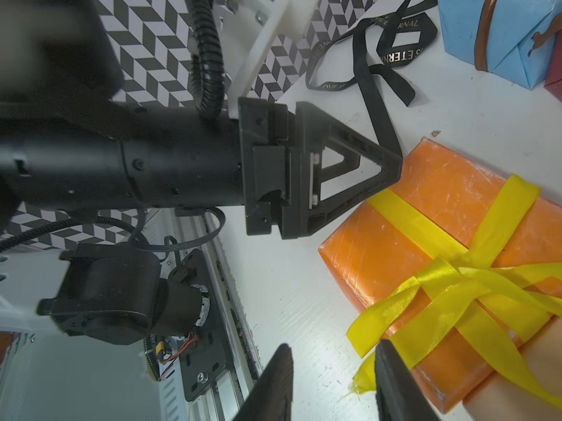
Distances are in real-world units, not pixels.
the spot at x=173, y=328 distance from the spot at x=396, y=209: 0.282 meters.
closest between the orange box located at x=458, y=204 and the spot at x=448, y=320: The spot at x=448, y=320.
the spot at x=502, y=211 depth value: 0.129 meters.
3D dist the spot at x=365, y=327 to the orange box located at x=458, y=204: 0.102 meters.
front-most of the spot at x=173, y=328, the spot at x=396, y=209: The spot at x=396, y=209.
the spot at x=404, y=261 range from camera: 0.151 meters.
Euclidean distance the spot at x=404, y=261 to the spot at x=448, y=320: 0.040 meters.
